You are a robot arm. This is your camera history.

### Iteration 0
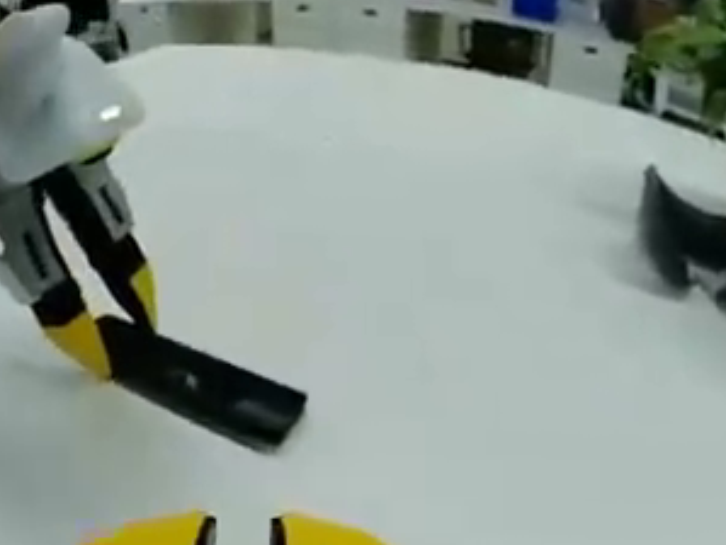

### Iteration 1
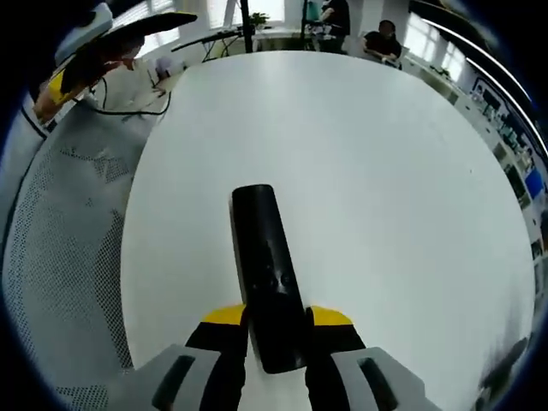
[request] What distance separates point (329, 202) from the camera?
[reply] Maybe 16.6 centimeters.
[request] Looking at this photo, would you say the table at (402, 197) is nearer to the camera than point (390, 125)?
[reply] yes
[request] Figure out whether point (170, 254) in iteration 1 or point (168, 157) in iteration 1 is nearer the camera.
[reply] Closer: point (170, 254) in iteration 1
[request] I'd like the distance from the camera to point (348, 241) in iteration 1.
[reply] It's roughly 14.9 centimeters from the lens.
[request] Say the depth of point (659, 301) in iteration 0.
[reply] The camera is 40.0 centimeters from point (659, 301) in iteration 0.
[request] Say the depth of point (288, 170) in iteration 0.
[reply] It's roughly 54.3 centimeters from the lens.
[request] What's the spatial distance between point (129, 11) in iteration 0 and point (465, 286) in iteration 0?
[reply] 317.6 centimeters or so.
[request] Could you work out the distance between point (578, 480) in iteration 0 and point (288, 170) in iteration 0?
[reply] My estimate is 42.0 centimeters.
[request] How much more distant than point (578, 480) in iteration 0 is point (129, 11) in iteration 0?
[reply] 240.9 centimeters.
